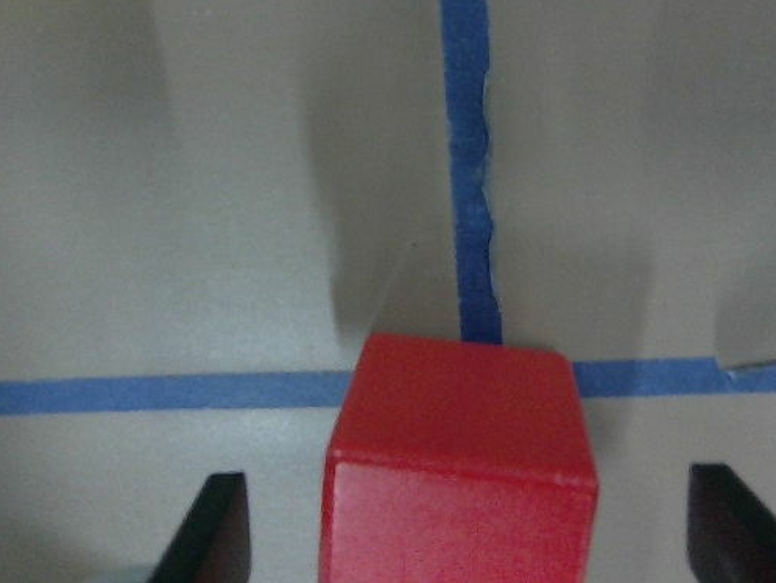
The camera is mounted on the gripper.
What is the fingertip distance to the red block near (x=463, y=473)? ~3.4 centimeters.
